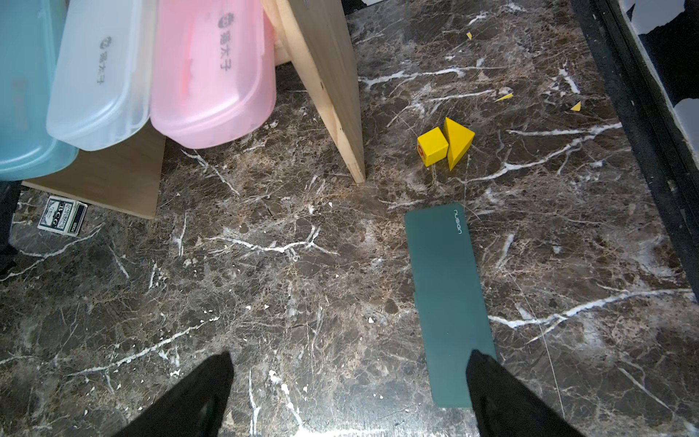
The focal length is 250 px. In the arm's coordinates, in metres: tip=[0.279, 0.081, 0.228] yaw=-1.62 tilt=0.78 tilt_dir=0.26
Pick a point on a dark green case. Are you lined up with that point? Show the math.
Dark green case: pixel (448, 303)
Where the gripper would land if lowered vertically: (398, 320)
Gap right in the picture ≈ 0.056 m
Gap up in the picture ≈ 0.019 m
Picture right, in the arm's axes = (cos(yaw), sin(yaw)) = (cos(-1.62), sin(-1.62)) = (-0.049, -0.999)
Picture up, in the arm's axes = (-sin(yaw), cos(yaw)) = (0.999, -0.049)
Move = gap right · picture right + gap up · picture up = 0.056 · (-0.049, -0.999) + 0.019 · (0.999, -0.049) = (0.016, -0.057) m
Target = tip + move = (0.279, 0.081) + (0.016, -0.057) = (0.295, 0.024) m
Length of the move = √(0.016² + (-0.057)²) = 0.059 m
Lined up (within 0.02 m)? 0.059 ≥ 0.02, so no
